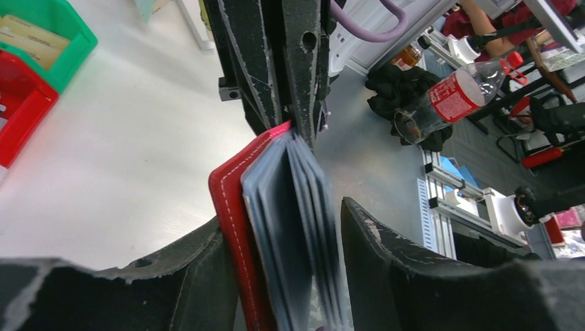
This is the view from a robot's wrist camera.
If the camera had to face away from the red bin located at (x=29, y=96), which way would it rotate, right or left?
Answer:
right
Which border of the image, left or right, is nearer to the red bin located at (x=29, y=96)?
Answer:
left
